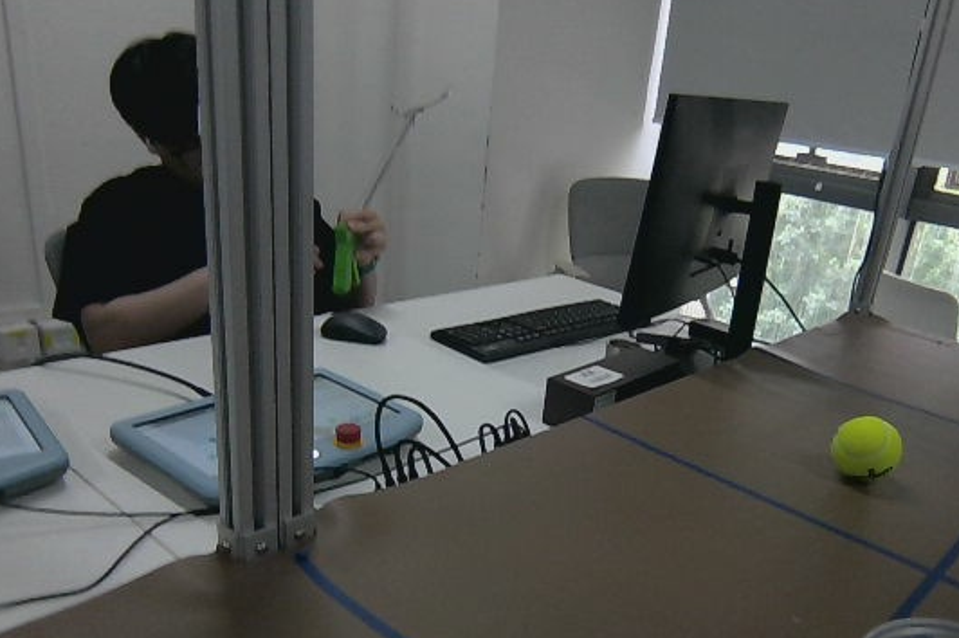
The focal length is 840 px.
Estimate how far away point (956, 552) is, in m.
0.799
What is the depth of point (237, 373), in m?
0.556
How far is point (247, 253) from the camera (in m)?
0.538
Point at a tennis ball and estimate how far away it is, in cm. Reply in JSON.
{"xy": [866, 449], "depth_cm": 89.4}
